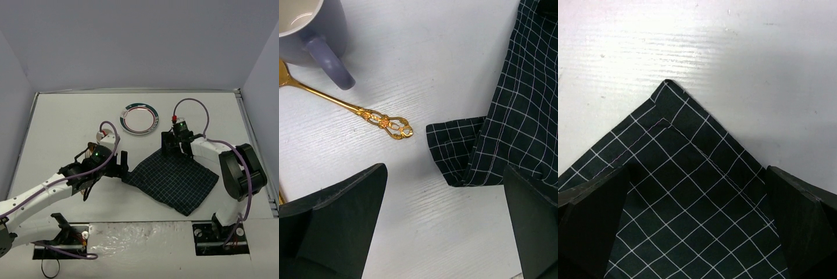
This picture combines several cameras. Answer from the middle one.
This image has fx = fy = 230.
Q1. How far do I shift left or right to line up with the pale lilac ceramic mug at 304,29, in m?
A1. 0.094 left

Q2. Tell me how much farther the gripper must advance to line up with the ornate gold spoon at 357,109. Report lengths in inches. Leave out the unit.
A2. 4.0

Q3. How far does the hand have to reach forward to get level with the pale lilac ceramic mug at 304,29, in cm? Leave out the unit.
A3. 7.1

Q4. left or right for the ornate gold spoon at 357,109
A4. left

